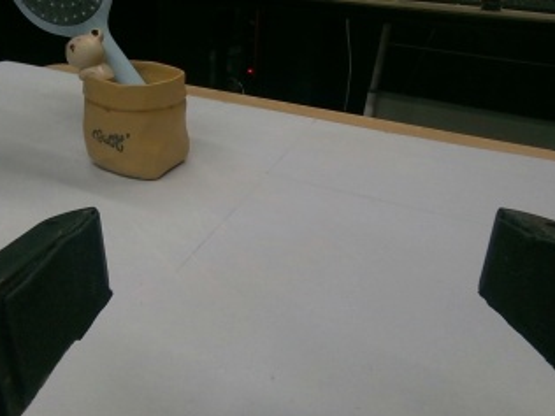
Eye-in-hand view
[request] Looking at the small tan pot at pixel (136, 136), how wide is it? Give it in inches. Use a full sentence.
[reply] The estimated width of the small tan pot at pixel (136, 136) is 3.1 in.
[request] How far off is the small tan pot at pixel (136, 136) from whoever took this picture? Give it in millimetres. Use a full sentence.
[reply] The small tan pot at pixel (136, 136) is at a depth of 284 mm.
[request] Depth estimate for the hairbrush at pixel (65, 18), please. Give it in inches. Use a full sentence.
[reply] The camera sees the hairbrush at pixel (65, 18) at a depth of 10.9 in.
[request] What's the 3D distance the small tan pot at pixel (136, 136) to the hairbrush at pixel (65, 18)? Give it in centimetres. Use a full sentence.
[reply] distance from the small tan pot at pixel (136, 136) to the hairbrush at pixel (65, 18) is roughly 9.8 cm
